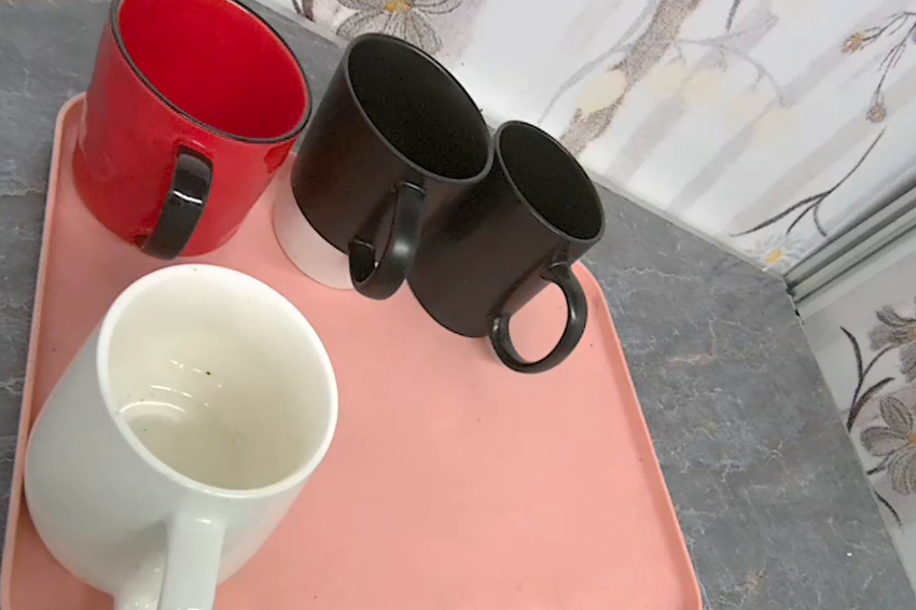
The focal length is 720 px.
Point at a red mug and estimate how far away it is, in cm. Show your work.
Location: (184, 56)
Edge pixels: (116, 235), (241, 4)
Apparent size = √((241 − 116)² + (235 − 4)²) = 263 px
Physical size ≈ 11.5 cm
Distance from the camera = focal length × physical size / apparent size = 720 × 11.5 / 263 = 31.5 cm
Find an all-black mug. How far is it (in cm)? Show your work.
Location: (500, 245)
Edge pixels: (464, 334), (585, 173)
Apparent size = √((585 − 464)² + (334 − 173)²) = 201 px
Physical size ≈ 11.5 cm
Distance from the camera = focal length × physical size / apparent size = 720 × 11.5 / 201 = 41.2 cm
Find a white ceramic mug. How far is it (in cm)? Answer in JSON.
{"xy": [184, 429], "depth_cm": 30.9}
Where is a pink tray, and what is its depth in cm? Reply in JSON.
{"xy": [479, 532], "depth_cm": 38.1}
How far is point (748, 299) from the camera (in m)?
0.742
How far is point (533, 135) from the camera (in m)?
0.423
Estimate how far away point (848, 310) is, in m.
0.842
